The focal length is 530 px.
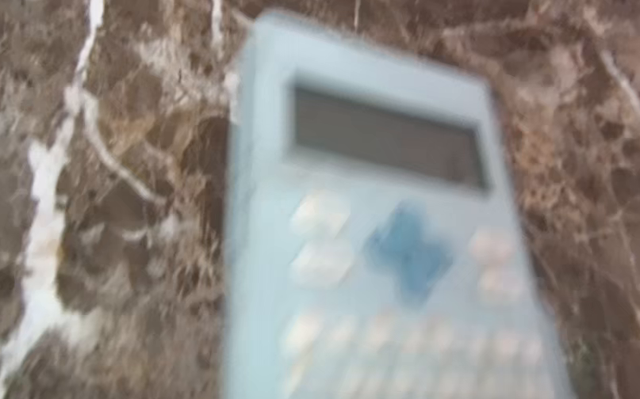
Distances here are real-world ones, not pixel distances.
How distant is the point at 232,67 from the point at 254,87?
0.051 metres

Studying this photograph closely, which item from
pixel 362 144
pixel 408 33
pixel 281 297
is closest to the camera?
pixel 281 297

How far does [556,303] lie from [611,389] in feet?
0.075

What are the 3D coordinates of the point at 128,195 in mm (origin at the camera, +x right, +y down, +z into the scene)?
(-55, -1, 153)

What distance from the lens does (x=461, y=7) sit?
0.197 meters

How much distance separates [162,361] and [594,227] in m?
0.127

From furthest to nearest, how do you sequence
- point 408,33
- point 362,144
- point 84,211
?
point 408,33
point 84,211
point 362,144

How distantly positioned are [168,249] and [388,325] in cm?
6.8

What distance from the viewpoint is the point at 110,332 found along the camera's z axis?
0.449ft

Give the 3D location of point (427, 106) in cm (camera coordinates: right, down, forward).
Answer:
(2.9, -2.4, 14.6)

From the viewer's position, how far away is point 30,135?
159 millimetres

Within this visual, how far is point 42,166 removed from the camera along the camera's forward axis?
155 mm

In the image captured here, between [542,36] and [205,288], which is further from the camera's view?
[542,36]

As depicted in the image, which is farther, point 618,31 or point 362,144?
point 618,31

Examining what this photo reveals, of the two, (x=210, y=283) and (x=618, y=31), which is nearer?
(x=210, y=283)

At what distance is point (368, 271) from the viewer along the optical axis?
11.2 centimetres

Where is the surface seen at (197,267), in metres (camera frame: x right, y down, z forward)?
(-0.033, 0.017, 0.146)

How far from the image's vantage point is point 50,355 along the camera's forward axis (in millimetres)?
134

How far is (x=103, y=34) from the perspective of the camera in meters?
0.177

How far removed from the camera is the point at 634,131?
0.179 m

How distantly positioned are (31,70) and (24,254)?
0.060 metres

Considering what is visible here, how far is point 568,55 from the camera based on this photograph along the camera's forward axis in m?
0.191

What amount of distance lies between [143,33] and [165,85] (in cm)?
2.3
